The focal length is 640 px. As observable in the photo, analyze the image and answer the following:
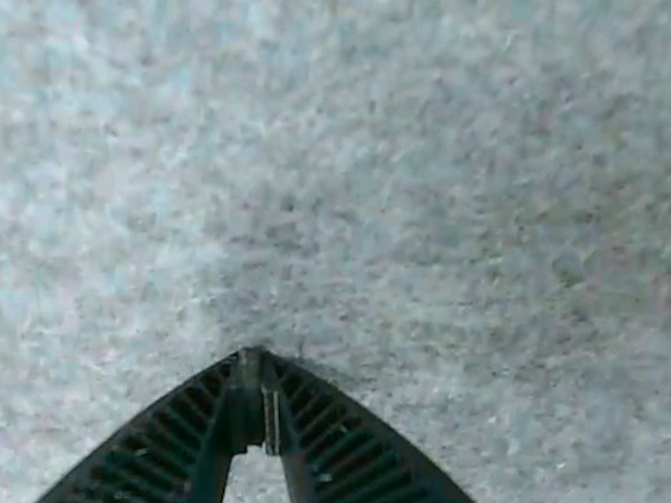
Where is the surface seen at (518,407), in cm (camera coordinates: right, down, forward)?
(3.4, 2.9, 12.4)

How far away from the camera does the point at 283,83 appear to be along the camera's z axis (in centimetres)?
9.6

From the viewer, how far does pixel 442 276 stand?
0.112 m

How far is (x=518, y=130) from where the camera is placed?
102 millimetres

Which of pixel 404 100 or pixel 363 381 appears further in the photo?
pixel 363 381

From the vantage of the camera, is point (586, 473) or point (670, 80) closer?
point (670, 80)

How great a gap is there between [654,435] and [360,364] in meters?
0.059

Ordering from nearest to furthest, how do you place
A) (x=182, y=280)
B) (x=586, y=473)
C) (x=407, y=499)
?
(x=407, y=499) < (x=182, y=280) < (x=586, y=473)

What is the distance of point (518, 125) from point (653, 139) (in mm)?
21

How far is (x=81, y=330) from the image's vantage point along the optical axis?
111 millimetres

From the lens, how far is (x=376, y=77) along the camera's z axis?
97mm

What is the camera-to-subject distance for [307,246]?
10.8cm

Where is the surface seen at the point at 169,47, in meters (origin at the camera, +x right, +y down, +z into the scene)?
(-0.024, -0.030, 0.093)

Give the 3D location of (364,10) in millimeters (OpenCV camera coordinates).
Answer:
(4, -34, 93)

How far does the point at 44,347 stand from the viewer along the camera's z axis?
11.2cm

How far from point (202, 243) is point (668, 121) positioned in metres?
0.075

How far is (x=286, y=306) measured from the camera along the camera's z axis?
4.41 inches

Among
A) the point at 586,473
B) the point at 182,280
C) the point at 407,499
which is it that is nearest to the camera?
the point at 407,499

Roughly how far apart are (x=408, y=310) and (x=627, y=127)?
4.4cm

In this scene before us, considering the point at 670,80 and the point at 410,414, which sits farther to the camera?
the point at 410,414

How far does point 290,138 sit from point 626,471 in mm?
94

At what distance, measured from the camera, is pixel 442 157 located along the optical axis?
4.04 inches
